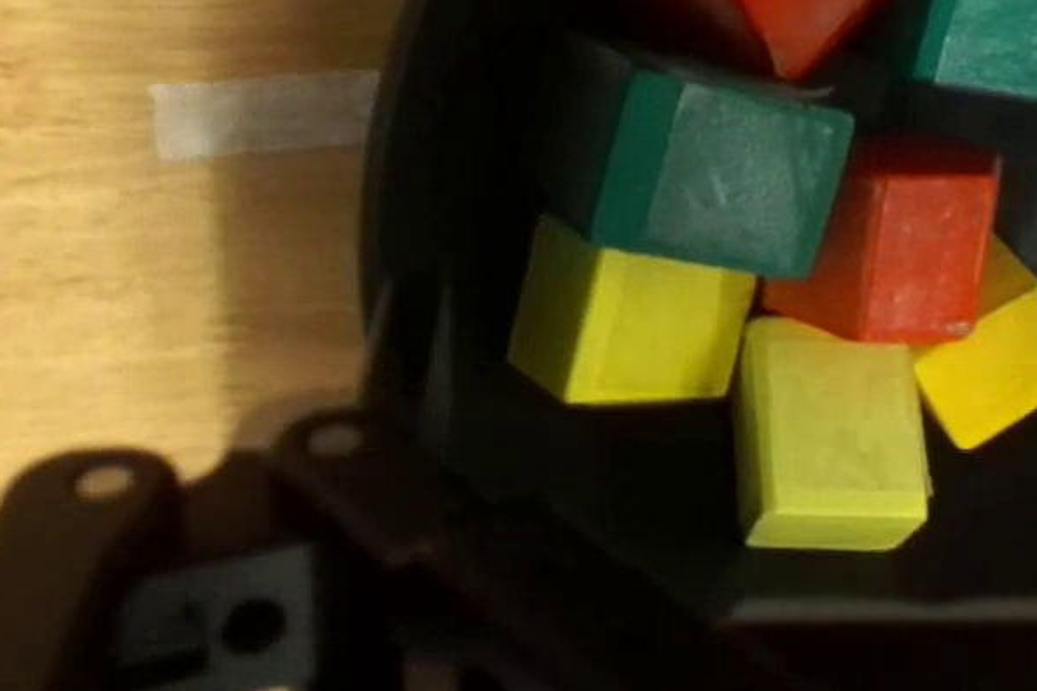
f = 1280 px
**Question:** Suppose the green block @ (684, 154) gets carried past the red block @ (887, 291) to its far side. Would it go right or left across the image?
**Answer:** right

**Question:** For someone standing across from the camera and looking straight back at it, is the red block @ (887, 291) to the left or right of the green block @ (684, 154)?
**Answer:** left

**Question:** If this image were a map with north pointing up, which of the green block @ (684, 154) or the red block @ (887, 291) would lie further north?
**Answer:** the green block

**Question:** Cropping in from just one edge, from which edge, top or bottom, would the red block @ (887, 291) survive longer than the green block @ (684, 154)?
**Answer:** top

